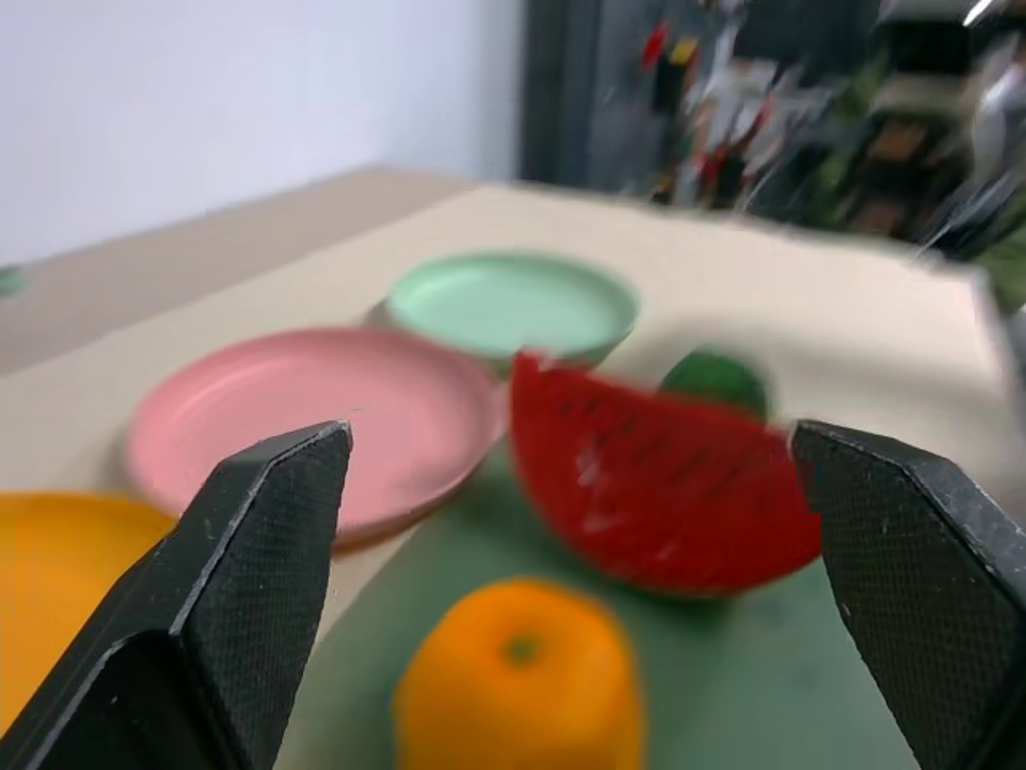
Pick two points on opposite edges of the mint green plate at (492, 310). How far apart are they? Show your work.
True size: about 18.8 cm
Opposite edges: (388, 310), (638, 310)
Size in the image = 638 - 388 = 250 px
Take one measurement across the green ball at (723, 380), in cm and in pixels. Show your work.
True size: about 5.0 cm
Opposite edges: (675, 366), (767, 394)
Size in the image = sqrt((767 - 675)^2 + (394 - 366)^2) = 96 px
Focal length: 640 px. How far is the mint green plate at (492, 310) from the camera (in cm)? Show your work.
Depth = focal length * true size / size in the image = 640 * 18.8 / 250 = 48.1 cm
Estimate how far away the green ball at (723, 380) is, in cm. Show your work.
Depth = focal length * true size / size in the image = 640 * 5.0 / 96 = 33.3 cm
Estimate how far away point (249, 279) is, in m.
0.558
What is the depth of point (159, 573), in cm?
6.1
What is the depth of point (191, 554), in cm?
6.2
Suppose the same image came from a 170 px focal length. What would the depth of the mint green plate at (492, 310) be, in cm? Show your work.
Depth = focal length * true size / size in the image = 170 * 18.8 / 250 = 12.8 cm
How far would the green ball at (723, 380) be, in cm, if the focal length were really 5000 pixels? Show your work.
Depth = focal length * true size / size in the image = 5000 * 5.0 / 96 = 260.4 cm
